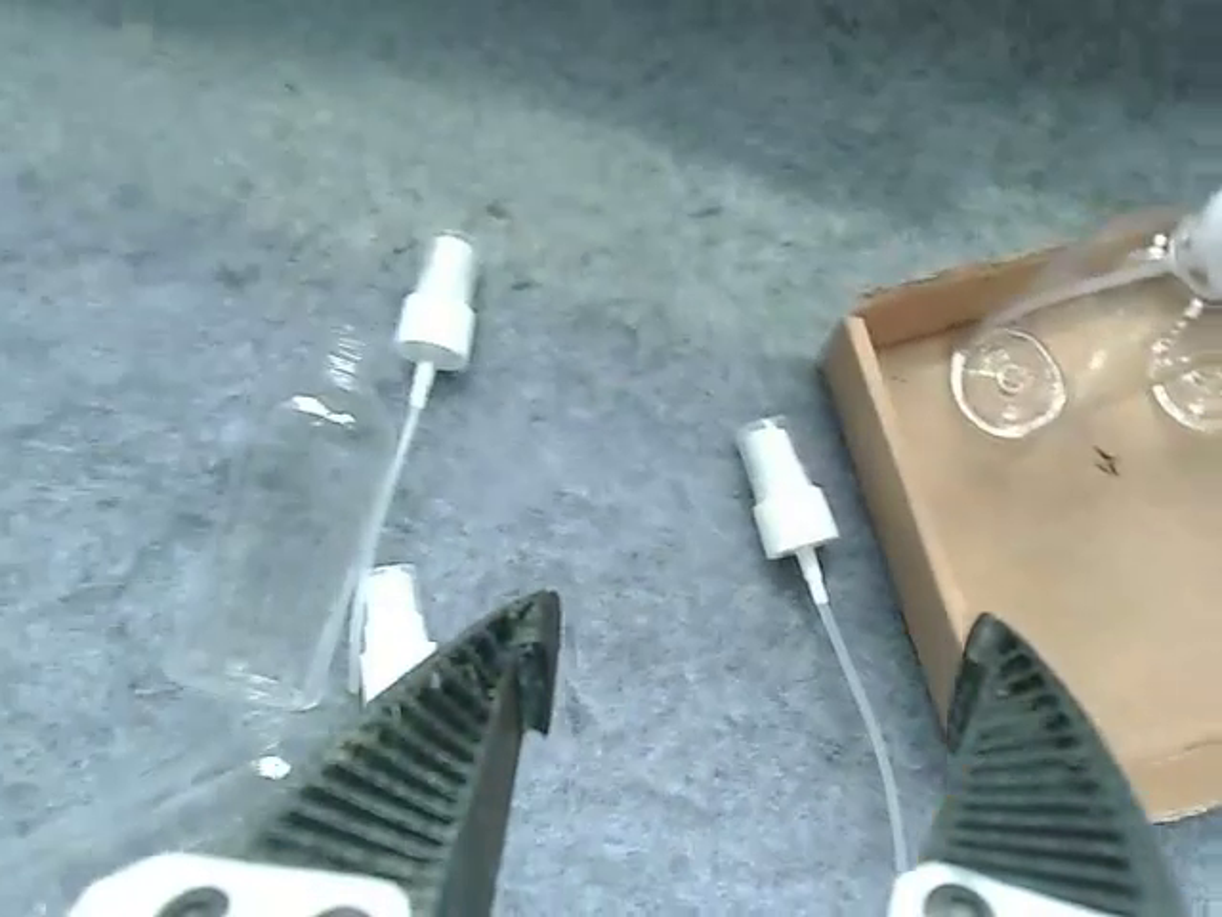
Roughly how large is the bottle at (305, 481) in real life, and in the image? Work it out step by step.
True span ≈ 11.9 cm
Edge pixels: (238, 695), (352, 331)
Span in pixels = √((352 − 238)² + (695 − 331)²) = 381 px
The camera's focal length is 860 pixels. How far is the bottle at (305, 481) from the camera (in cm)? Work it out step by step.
Distance from the camera = focal length × true span ÷ span in pixels = 860 × 11.9 ÷ 381 = 26.9 cm
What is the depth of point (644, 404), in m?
0.282
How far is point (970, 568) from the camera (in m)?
0.275
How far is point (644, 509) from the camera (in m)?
0.276
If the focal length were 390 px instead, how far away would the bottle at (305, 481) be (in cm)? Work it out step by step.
Distance from the camera = focal length × true span ÷ span in pixels = 390 × 11.9 ÷ 381 = 12.2 cm
